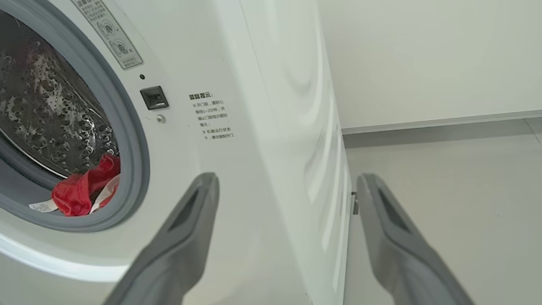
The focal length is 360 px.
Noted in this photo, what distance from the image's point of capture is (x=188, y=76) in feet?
0.951

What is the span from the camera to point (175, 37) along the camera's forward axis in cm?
27.7

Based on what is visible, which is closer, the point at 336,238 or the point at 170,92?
the point at 170,92

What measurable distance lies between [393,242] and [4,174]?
57.8cm

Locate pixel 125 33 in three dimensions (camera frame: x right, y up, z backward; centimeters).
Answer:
(-12.2, 9.9, -30.2)

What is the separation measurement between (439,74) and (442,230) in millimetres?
380

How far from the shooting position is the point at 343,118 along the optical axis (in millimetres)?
965

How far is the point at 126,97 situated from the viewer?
1.113 ft

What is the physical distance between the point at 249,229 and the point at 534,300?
485 millimetres

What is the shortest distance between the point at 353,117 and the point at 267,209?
0.665 metres

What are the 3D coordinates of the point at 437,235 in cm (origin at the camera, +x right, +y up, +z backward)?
(32.8, -16.5, -68.6)

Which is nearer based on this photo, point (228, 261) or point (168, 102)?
point (168, 102)

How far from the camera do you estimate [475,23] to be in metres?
0.780

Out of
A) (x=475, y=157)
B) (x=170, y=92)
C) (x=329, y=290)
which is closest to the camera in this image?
(x=170, y=92)

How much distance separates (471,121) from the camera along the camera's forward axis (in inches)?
35.07

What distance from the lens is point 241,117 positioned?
0.983 ft

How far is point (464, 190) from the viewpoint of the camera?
77.7cm

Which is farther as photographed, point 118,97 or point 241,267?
point 241,267

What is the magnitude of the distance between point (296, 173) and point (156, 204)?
0.165 meters

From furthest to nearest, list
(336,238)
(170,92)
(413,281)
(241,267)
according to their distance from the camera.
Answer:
(336,238)
(241,267)
(170,92)
(413,281)

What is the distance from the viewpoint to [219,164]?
32.7 centimetres

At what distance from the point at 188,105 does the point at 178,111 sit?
25 millimetres

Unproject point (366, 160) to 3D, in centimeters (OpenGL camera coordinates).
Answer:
(26.2, -2.1, -98.0)
